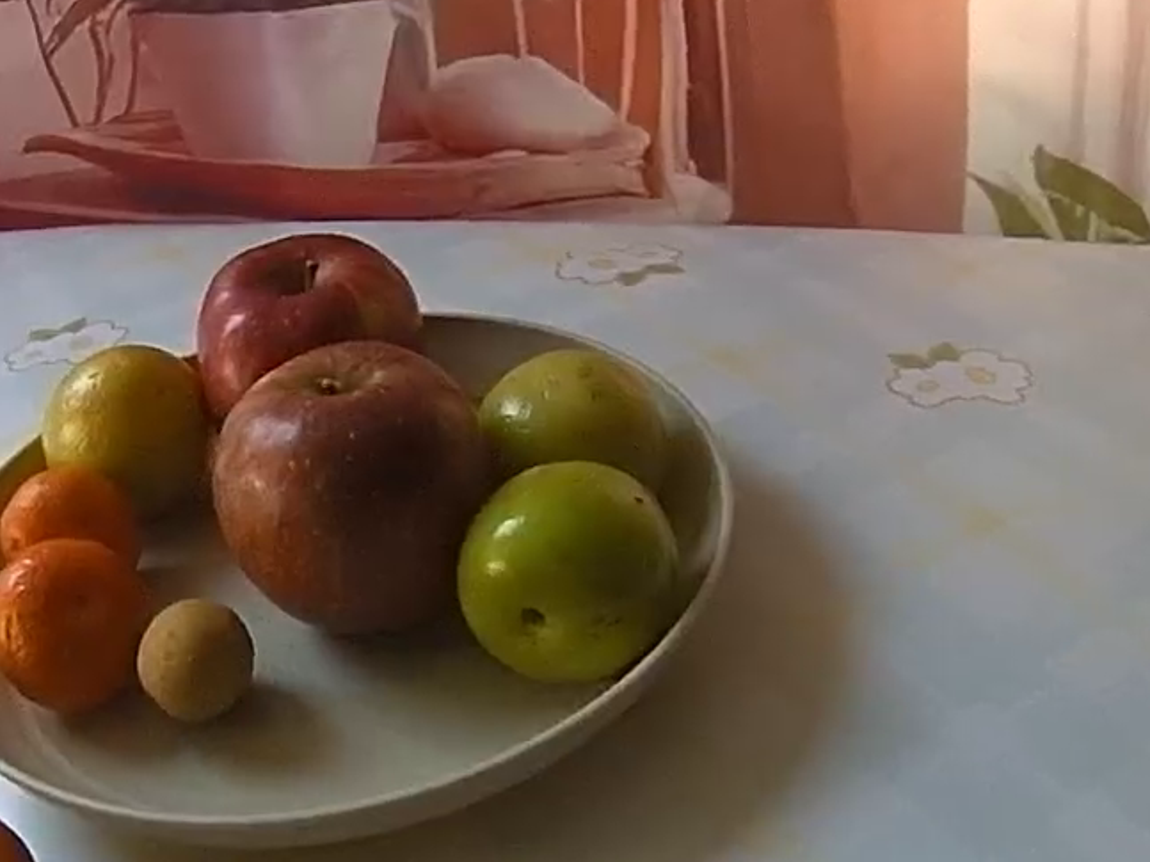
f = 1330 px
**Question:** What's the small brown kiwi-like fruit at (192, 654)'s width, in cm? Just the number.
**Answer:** 2.6

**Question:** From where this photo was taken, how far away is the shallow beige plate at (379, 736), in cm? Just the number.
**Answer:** 28.2

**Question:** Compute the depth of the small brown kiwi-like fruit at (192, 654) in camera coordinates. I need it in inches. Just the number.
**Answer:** 11.0

